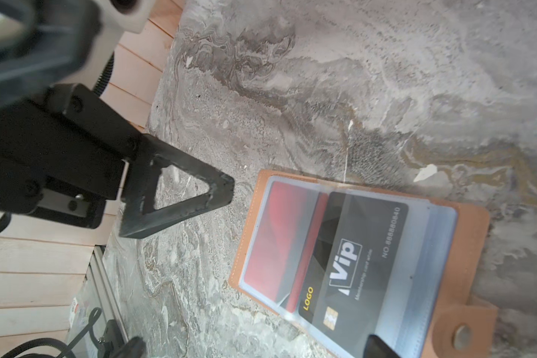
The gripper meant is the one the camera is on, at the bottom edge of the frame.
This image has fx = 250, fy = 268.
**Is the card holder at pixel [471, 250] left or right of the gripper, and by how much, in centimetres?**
Estimate: 10.7 centimetres right.

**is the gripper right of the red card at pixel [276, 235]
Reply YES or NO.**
NO

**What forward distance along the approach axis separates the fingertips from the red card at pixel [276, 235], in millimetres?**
Close to 111 millimetres.

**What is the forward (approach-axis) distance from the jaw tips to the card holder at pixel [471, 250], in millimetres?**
Something like 42 millimetres.

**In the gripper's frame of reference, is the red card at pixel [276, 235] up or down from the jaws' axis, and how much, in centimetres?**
Go 2.2 centimetres down.

